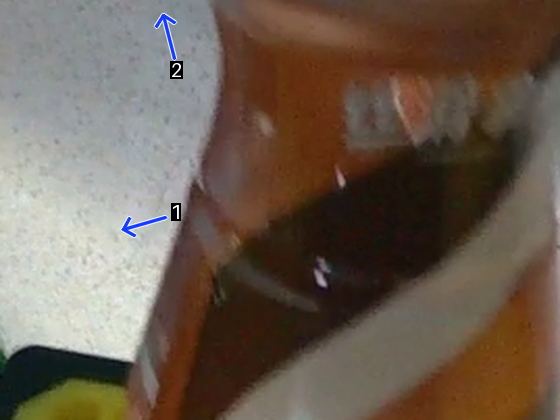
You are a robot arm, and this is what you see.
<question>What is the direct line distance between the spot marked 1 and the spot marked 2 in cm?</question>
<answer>12.3 centimetres</answer>
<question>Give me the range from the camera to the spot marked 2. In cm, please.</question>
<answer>37.9 centimetres</answer>
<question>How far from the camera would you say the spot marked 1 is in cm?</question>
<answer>44.3 centimetres</answer>
